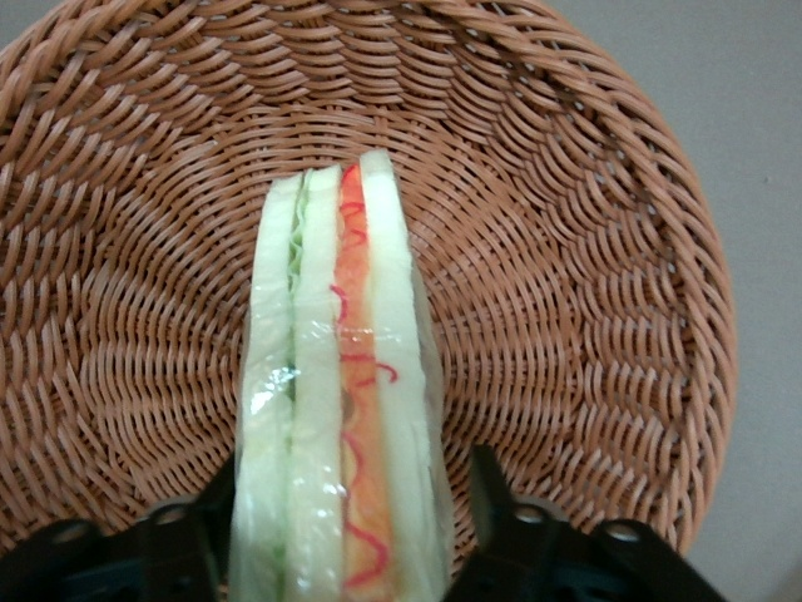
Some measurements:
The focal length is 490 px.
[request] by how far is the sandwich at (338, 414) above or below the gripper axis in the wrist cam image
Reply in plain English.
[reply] From the hand camera's perspective, the sandwich at (338, 414) is offset from the gripper centerline by 3.3 centimetres up.
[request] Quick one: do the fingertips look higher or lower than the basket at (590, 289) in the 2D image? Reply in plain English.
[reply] In the 2D image, the fingertips appear lower than the basket at (590, 289).
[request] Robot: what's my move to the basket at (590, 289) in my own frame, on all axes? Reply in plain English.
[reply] Getting the fingertips onto the basket at (590, 289) requires moving 8.8 centimetres right, 5.4 centimetres up and 4.2 centimetres forward.
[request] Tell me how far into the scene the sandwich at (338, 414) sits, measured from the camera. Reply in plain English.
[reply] From where the picture was taken, the sandwich at (338, 414) is about 12.0 centimetres away.
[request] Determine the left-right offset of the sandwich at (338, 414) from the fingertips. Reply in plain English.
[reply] With respect to the gripper tips, the lateral displacement of the sandwich at (338, 414) is 0.4 centimetres left.
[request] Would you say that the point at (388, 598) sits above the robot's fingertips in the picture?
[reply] No.
